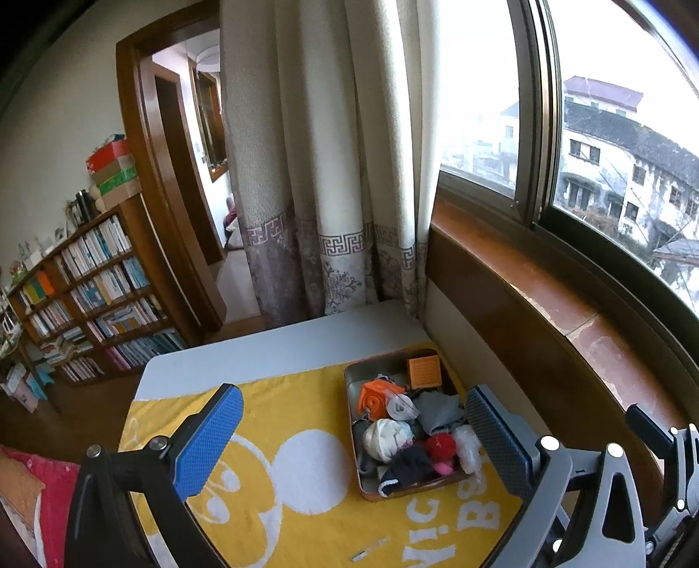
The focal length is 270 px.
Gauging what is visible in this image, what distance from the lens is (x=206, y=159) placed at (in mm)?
2336

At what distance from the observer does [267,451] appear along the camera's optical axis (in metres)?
0.403

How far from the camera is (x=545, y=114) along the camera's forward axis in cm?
21.3

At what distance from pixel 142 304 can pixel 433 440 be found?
1.672 metres

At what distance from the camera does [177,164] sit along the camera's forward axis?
1.826 m

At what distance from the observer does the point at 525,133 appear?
250 millimetres

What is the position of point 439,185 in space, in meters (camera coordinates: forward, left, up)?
(0.513, -0.183, 0.261)

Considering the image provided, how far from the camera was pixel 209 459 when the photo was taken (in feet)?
0.255

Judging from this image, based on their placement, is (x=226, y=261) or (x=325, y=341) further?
(x=226, y=261)

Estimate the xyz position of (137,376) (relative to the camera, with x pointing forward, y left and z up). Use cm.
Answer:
(143.7, 157.1, -50.0)

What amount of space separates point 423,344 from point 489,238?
0.275 m

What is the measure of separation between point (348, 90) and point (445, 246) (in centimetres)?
30.2

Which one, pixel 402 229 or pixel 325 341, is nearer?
pixel 402 229

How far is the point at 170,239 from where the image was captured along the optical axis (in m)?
1.248

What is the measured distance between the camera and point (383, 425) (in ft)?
1.129

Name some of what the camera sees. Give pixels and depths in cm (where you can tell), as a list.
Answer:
- red pompom (441, 446): 29.1 cm
- small thin strip (368, 548)
- white counter (262, 353): 60.6 cm
- white cloth ball (386, 438): 32.7 cm
- orange plastic spool (373, 400): 38.9 cm
- orange square card (422, 370): 43.4 cm

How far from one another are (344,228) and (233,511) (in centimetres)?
54.7

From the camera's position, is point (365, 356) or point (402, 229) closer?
point (402, 229)
